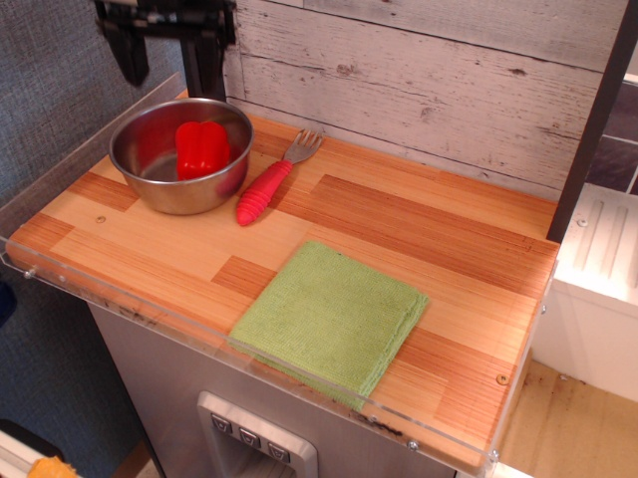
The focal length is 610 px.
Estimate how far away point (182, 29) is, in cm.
42.6
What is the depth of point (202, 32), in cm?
41.7
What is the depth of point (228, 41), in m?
0.429
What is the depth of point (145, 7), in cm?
41.0
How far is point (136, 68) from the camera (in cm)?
45.1
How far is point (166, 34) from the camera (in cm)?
43.1
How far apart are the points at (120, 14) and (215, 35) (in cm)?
7.0
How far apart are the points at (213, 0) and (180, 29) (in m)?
0.031
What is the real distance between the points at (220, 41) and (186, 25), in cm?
2.7
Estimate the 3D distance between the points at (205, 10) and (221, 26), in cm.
2.1
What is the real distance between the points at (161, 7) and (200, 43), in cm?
3.4
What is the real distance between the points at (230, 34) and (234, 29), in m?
0.006
